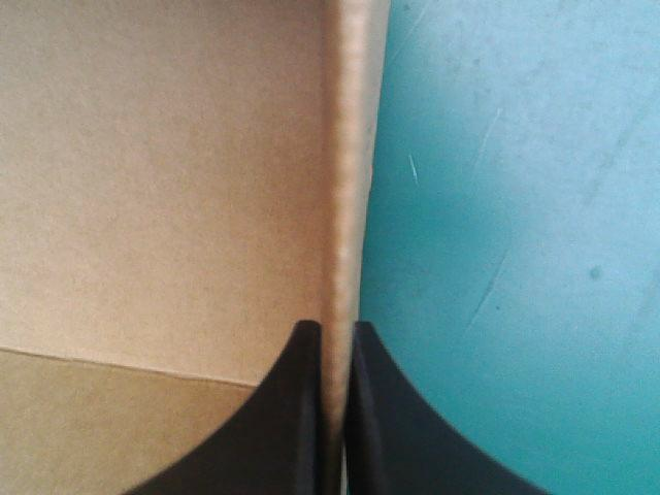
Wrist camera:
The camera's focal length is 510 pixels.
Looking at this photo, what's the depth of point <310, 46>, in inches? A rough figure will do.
7 in, roughly.
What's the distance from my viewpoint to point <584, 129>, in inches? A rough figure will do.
Around 7 in.
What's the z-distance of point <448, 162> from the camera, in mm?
It's roughly 186 mm from the lens.
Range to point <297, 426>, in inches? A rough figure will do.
About 3 in from the camera.
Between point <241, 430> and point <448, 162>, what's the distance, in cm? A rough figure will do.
Roughly 14 cm.
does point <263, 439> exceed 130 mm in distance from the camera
No.
